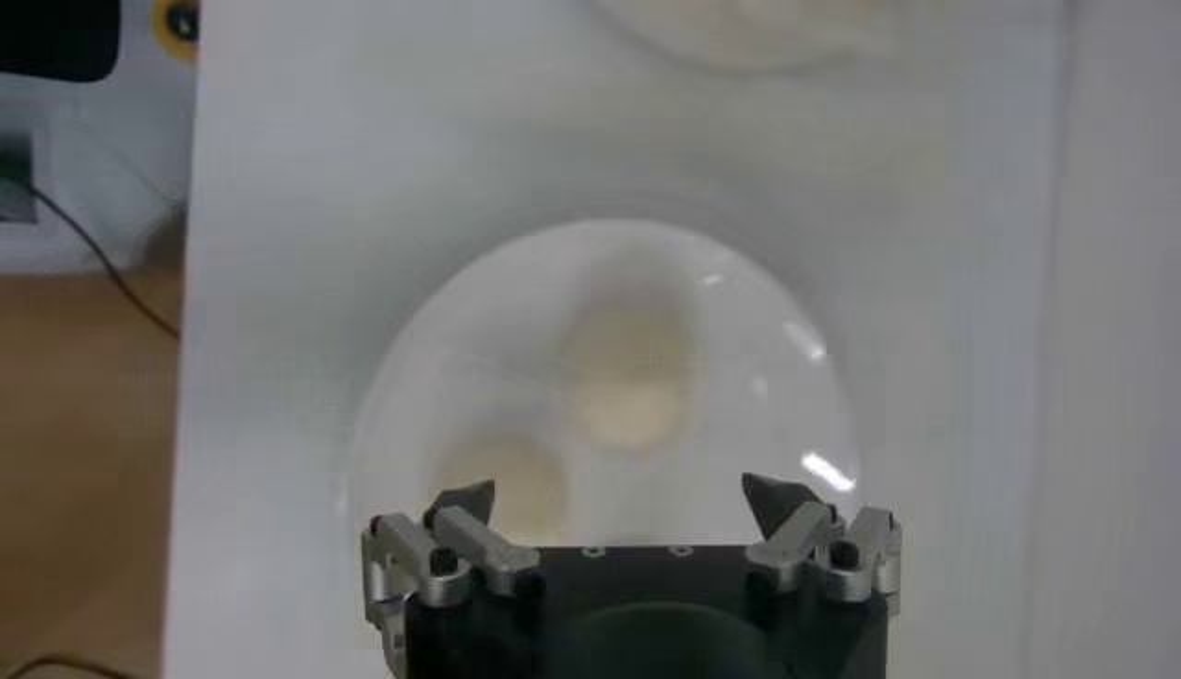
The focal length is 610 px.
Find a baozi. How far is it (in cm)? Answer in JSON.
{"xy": [628, 371], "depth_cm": 36.9}
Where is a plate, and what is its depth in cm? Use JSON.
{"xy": [775, 390], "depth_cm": 39.8}
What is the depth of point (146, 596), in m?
0.916
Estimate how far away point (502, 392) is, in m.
0.348
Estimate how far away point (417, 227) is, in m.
0.335
